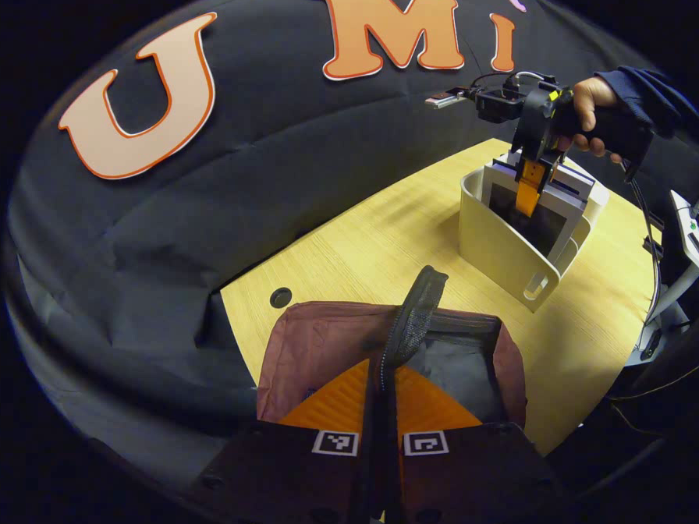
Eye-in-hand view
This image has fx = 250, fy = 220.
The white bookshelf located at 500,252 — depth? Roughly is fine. 37 centimetres
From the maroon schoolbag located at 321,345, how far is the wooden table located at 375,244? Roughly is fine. 31 centimetres
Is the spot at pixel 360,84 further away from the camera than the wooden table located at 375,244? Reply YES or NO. NO
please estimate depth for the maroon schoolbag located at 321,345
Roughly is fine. 35 centimetres
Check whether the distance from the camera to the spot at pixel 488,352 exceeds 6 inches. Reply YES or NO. YES
